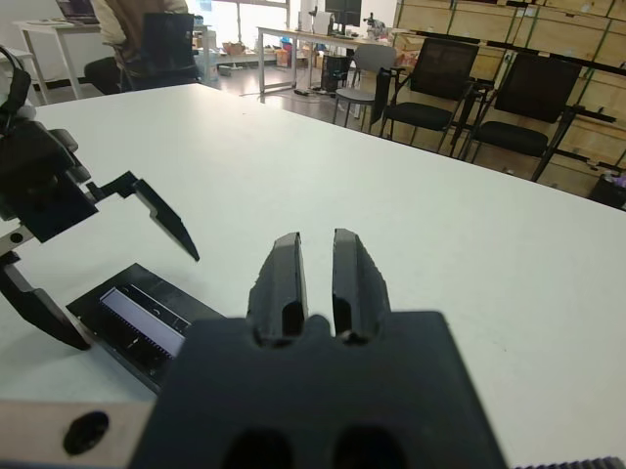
The estimated depth of point (570, 381) from the camera is 0.22 m.
Depth comparison of point (489, 379) and point (428, 58): the farther is point (428, 58).
The nearer to the camera, of point (548, 413) and point (449, 136), is point (548, 413).
In camera coordinates, point (589, 134) has a depth of 2.12 m.
